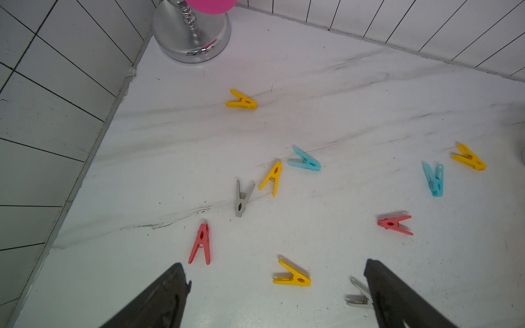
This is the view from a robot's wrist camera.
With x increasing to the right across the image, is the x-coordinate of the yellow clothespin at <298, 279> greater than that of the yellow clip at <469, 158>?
no

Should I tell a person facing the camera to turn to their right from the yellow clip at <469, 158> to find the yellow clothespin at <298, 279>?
yes

